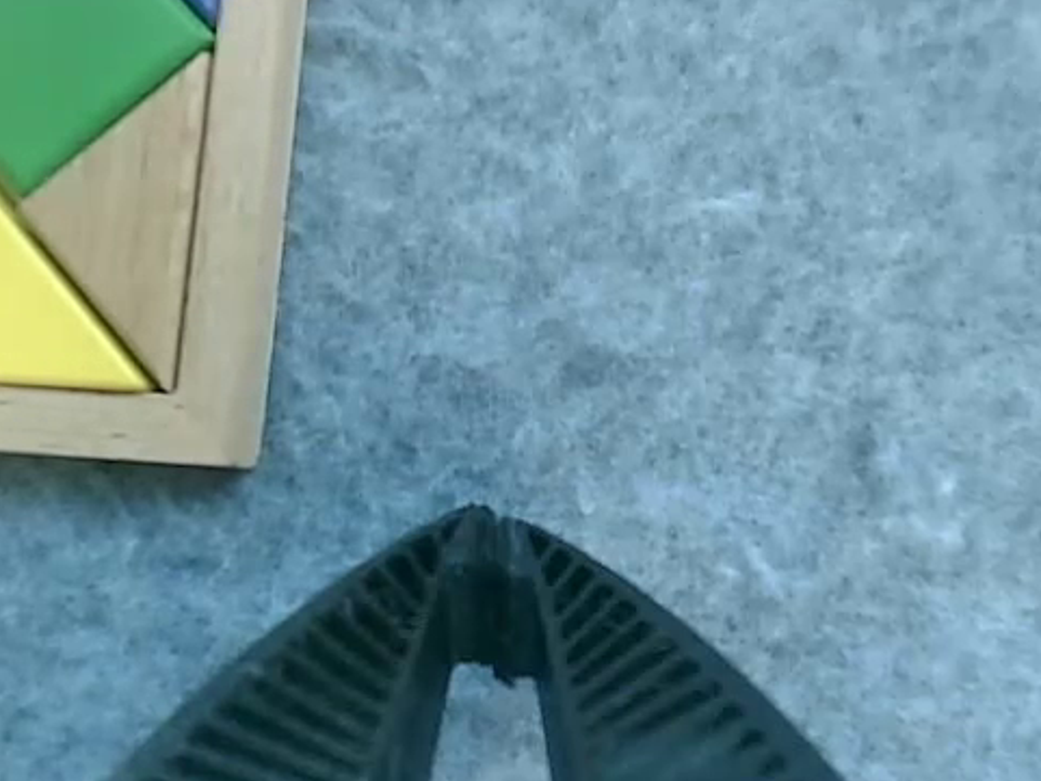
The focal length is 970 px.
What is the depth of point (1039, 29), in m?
0.14
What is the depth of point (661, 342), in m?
0.14
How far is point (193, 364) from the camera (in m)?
0.13
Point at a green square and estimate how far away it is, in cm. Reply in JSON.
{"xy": [53, 27], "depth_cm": 13.8}
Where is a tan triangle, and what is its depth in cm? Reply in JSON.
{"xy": [115, 213], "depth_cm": 13.5}
